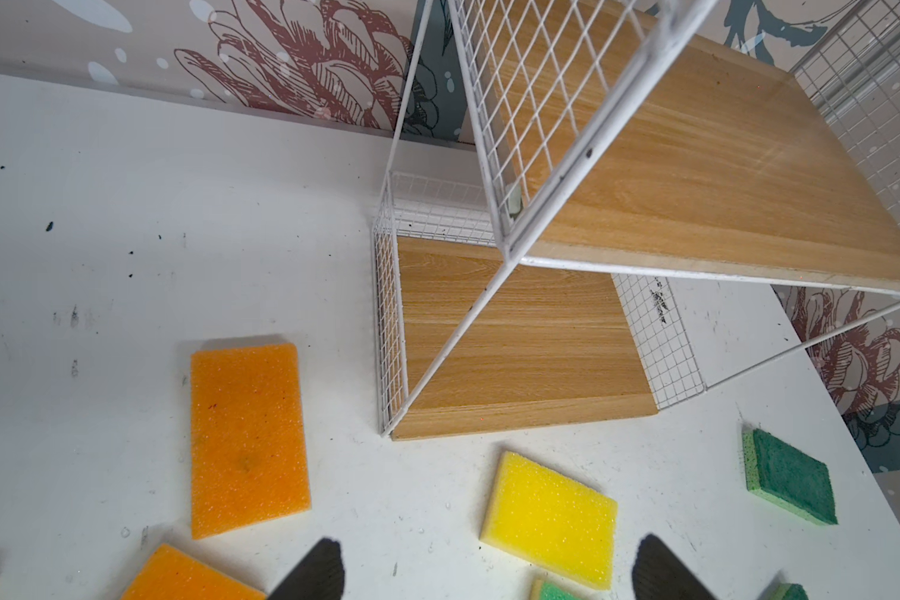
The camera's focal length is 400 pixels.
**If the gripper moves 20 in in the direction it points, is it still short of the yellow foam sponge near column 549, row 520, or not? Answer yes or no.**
No.

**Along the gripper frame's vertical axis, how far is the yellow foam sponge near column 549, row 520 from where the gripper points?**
Down 7.8 in.

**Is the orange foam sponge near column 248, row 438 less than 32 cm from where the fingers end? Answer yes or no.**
Yes.

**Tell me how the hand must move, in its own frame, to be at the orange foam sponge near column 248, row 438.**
Left 6.3 in, down 4.0 in and forward 6.1 in.

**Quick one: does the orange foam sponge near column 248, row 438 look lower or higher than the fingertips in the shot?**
Higher.

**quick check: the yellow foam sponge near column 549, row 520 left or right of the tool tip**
right

